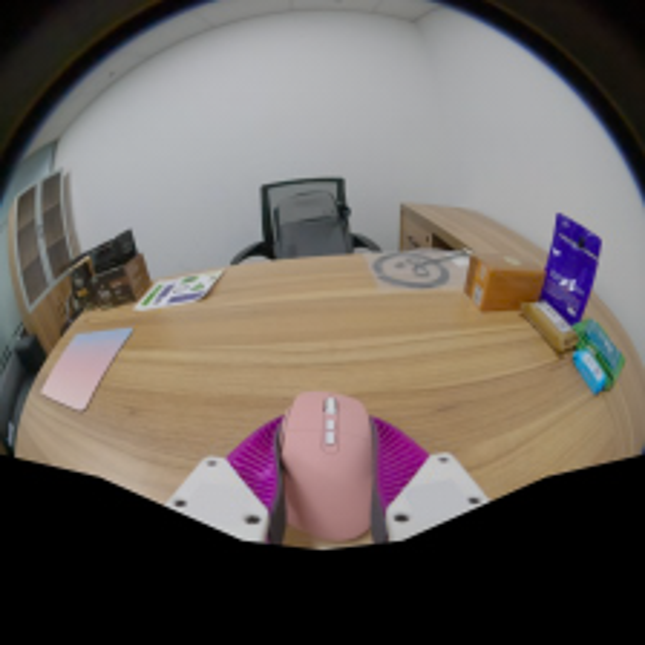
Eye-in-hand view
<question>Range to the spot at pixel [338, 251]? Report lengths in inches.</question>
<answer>roughly 41.4 inches</answer>
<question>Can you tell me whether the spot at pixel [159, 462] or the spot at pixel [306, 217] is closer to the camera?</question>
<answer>the spot at pixel [159, 462]</answer>
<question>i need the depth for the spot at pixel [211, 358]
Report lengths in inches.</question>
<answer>roughly 12.2 inches</answer>
